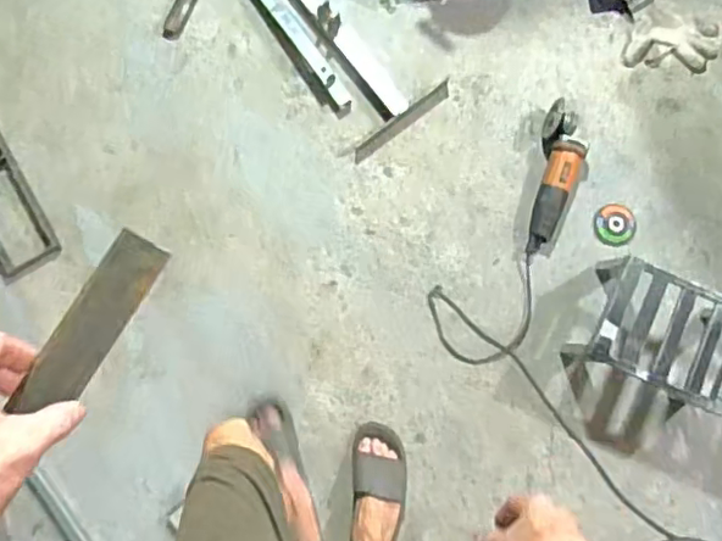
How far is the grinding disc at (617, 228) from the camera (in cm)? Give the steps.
Endpoints: (592, 225), (637, 225)
Actual size: about 9.1 cm
Apparent size = 637 - 592 = 45 px
Focal length: about 680 px
Depth = focal length * actual size / apparent size = 680 * 9.1 / 45 = 137.5 cm
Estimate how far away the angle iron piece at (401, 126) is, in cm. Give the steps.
Endpoints: (353, 158), (449, 86)
Actual size: about 25.3 cm
Apparent size = sqrt((449 - 353)^2 + (158 - 86)^2) = 120 px
Depth = focal length * actual size / apparent size = 680 * 25.3 / 120 = 143.4 cm
